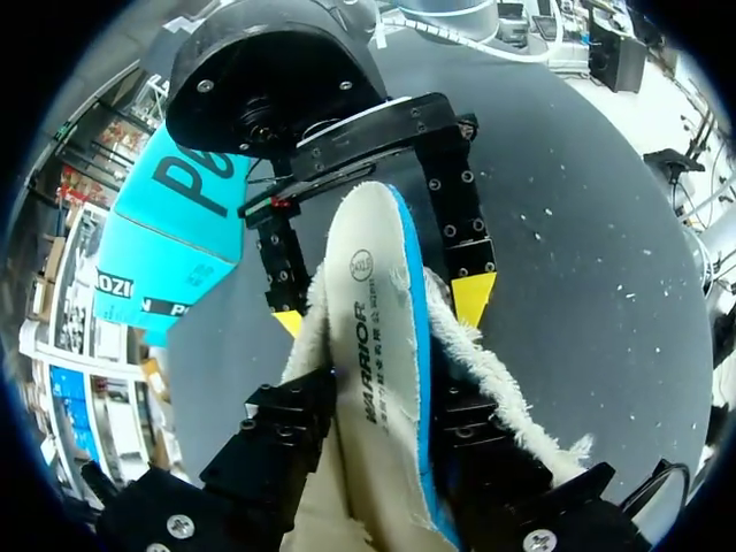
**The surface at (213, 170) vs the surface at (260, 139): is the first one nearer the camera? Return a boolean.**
False

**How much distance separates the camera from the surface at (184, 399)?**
24.4 cm

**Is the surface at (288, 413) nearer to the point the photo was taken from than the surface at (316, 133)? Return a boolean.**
True

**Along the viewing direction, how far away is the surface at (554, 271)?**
11.1 cm

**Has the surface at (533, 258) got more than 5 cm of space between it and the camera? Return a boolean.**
True

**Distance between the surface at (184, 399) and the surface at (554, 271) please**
44.1 cm

